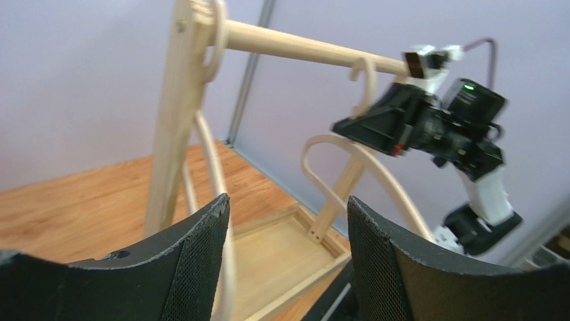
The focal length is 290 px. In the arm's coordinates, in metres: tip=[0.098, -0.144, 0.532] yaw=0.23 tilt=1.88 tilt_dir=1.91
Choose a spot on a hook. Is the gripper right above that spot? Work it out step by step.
Hook: pixel (361, 109)
Going straight down, the gripper lands: below the image
Offset right in the image ~ 0.104 m
Offset up in the image ~ 0.245 m
Image right, in the arm's axes = (cos(yaw), sin(yaw)) = (cos(0.23), sin(0.23)) = (0.974, 0.228)
Image up, in the arm's axes = (-sin(yaw), cos(yaw)) = (-0.228, 0.974)
Move = offset right * image right + offset up * image up = 0.104 * (0.974, 0.228) + 0.245 * (-0.228, 0.974) = (0.045, 0.262) m
Goal = tip + move = (0.098, -0.144) + (0.045, 0.262) = (0.143, 0.118) m
Length of the move = sqrt(0.045**2 + 0.262**2) = 0.266 m
Lined up (within 0.02 m)? 0.266 >= 0.02, so no
